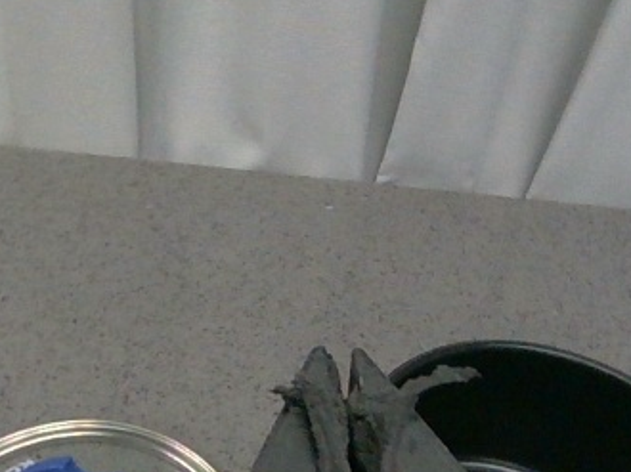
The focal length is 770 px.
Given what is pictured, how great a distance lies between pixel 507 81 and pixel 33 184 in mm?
368

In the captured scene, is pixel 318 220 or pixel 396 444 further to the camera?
pixel 318 220

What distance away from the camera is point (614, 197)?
25.33 inches

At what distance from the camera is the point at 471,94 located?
57.6 centimetres

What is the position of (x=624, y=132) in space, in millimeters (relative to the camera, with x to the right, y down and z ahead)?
(234, -79, 599)

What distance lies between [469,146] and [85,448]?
0.374 m

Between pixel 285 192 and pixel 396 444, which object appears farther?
pixel 285 192

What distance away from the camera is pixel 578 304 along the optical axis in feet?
1.769

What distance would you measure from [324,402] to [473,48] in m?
0.500

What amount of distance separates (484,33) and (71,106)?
0.314 metres

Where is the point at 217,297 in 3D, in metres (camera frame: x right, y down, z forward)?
(-0.064, 0.040, 0.494)

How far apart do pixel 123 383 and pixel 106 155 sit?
25.0cm

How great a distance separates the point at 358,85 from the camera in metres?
0.572

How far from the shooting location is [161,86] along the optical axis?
589mm

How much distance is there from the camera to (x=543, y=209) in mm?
632

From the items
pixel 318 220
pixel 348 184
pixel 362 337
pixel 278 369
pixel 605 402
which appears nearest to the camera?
pixel 605 402

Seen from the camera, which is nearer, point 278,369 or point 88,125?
point 278,369

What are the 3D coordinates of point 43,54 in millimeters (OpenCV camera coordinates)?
(-205, -137, 561)

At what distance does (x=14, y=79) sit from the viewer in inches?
22.57

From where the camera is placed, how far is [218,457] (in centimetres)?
39.2

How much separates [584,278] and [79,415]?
14.37 inches

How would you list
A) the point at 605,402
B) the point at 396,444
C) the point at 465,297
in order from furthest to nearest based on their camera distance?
the point at 465,297 → the point at 605,402 → the point at 396,444

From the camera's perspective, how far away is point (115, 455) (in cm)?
38.3
